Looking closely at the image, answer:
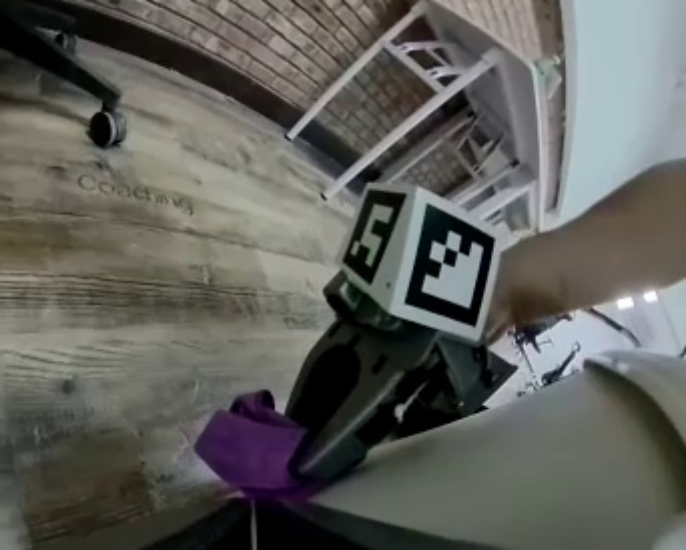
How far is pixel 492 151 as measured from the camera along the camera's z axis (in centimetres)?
150.7

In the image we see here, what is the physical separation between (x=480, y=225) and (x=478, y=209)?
5.119ft

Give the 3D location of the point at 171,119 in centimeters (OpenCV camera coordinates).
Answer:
(-38.6, -40.3, 65.5)

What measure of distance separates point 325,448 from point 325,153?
151.2cm

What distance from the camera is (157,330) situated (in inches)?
12.63

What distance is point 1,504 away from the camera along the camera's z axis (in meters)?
0.09

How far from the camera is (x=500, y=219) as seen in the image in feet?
9.85

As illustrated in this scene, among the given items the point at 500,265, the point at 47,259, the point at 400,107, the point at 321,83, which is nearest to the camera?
the point at 500,265

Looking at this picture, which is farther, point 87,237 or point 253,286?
point 253,286

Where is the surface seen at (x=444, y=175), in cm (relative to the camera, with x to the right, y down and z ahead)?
(67.6, -66.0, 210.1)

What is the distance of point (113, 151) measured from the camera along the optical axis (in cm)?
44.0

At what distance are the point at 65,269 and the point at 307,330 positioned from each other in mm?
421

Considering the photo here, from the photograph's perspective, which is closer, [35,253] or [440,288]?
[440,288]

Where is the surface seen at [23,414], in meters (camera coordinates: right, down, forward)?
(-0.276, 0.110, 0.151)

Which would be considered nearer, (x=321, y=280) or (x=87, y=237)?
(x=87, y=237)

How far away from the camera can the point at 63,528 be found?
12.2 cm

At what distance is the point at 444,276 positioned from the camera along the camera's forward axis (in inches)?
6.30

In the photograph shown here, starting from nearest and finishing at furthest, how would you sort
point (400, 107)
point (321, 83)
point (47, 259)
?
point (47, 259) < point (321, 83) < point (400, 107)

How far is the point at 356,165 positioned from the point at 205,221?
0.63 meters

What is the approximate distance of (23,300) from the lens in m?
0.20

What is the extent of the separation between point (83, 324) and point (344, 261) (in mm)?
283

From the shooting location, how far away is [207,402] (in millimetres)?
319

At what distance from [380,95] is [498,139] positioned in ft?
1.89
